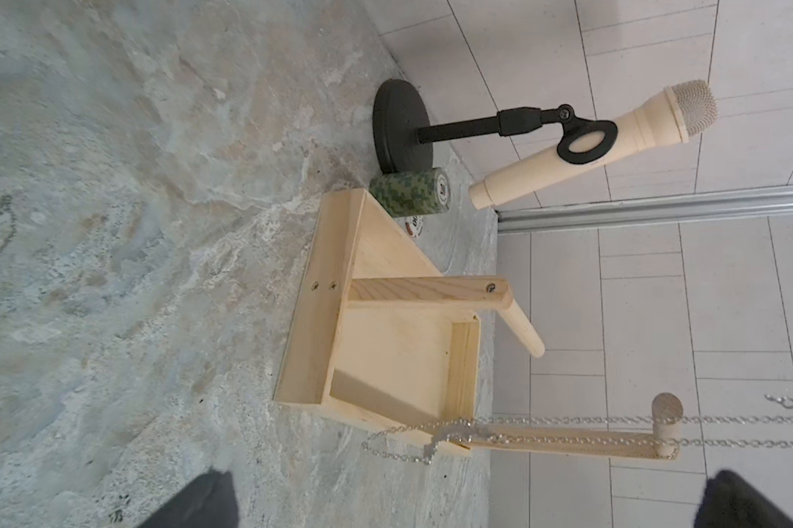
Query: If the wrist camera were aimed at the cream microphone, which way should it pan to aim at the green patterned roll, right or left?
Result: left
Query: Starting at the cream microphone in the picture, which direction, left or right, leads horizontally to the green patterned roll?
Result: left
